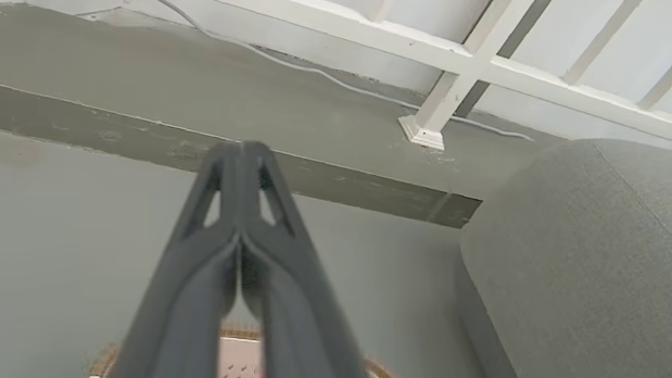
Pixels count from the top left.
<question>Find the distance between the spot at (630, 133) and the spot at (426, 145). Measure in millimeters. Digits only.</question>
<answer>489</answer>
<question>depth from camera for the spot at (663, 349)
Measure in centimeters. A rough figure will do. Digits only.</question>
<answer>52</answer>
